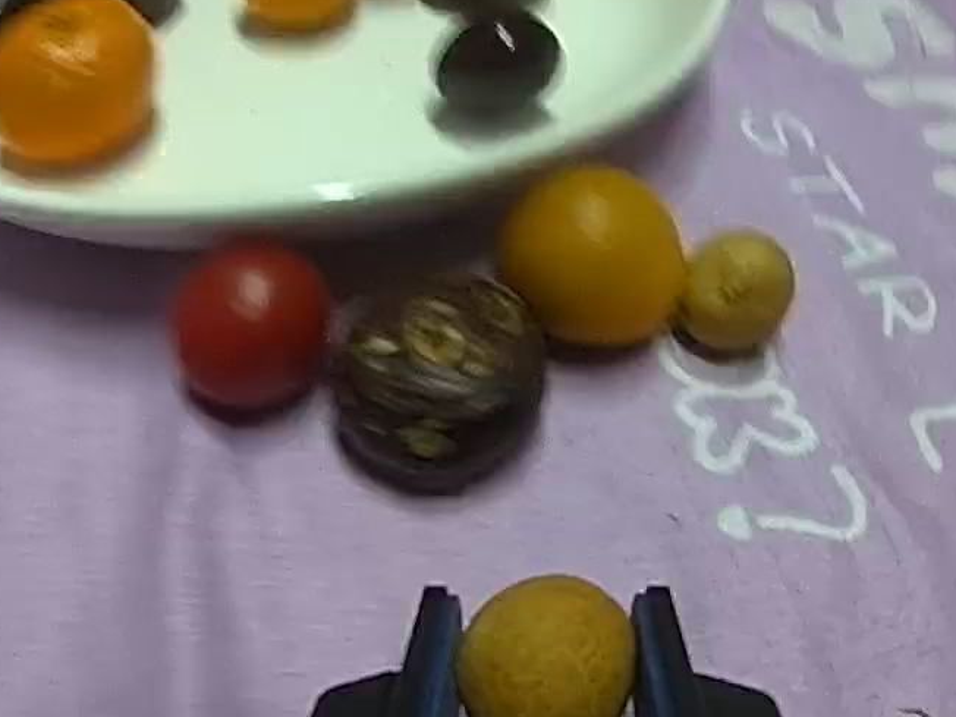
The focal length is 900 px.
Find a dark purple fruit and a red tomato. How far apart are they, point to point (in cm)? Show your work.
Dark purple fruit: pixel (496, 63), depth ≈ 19.7 cm
Red tomato: pixel (251, 308), depth ≈ 15.3 cm
Difference across the image ≈ 7.2 cm
Depth difference = 19.7 - 15.3 = 4.4 cm
Straight-line distance = sqrt(difference across the image^2 + depth difference^2) = sqrt(7.2^2 + 4.4^2) = 8.4 cm
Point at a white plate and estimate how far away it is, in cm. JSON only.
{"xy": [324, 129], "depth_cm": 21.0}
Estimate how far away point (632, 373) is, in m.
0.18
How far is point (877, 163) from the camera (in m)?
0.24
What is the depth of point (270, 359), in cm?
15.5
